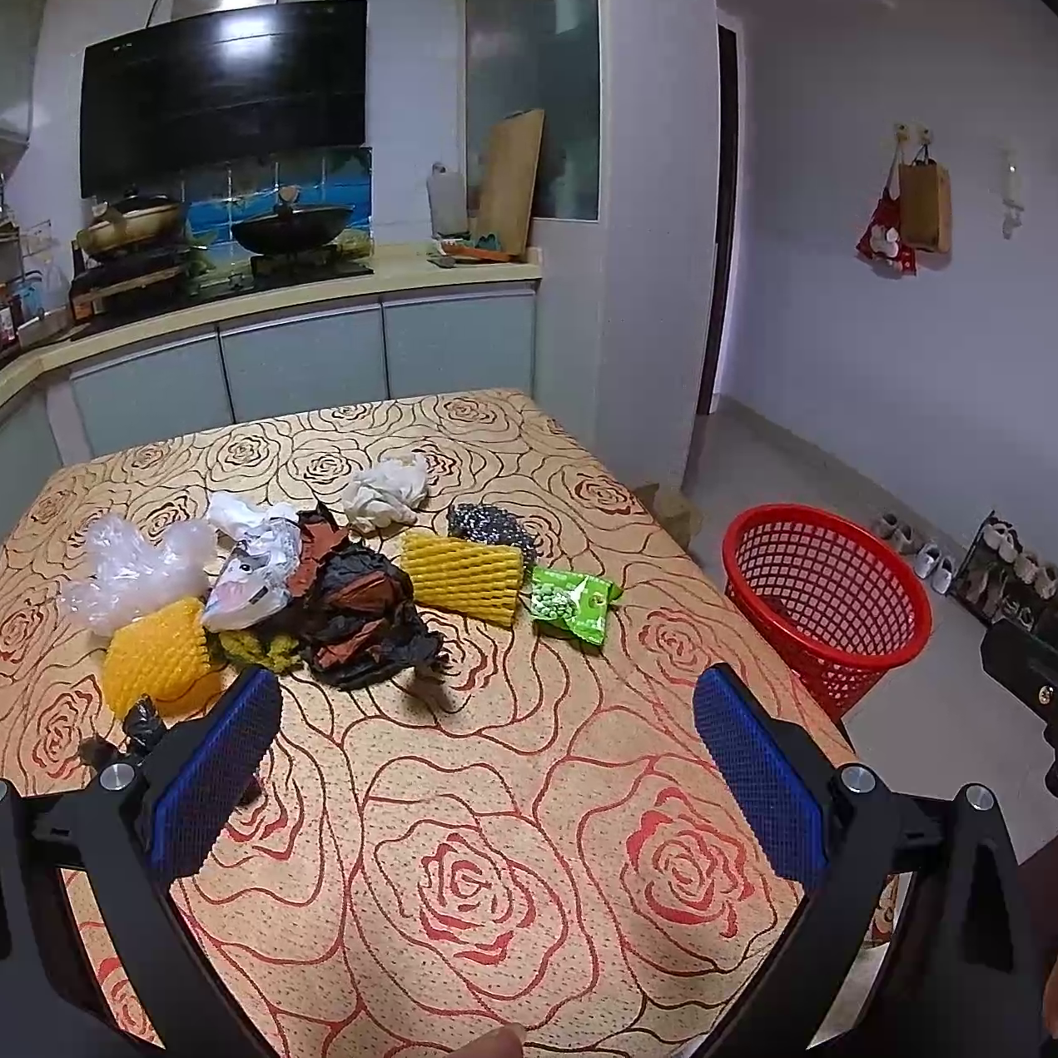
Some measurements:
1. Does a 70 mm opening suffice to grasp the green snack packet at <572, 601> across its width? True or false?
true
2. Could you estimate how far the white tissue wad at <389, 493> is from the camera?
about 38.6 cm
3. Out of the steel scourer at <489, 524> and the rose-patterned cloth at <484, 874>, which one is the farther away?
the steel scourer
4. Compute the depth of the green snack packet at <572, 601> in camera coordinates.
about 30.5 cm
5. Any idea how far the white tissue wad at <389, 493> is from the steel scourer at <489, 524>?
about 9.5 cm
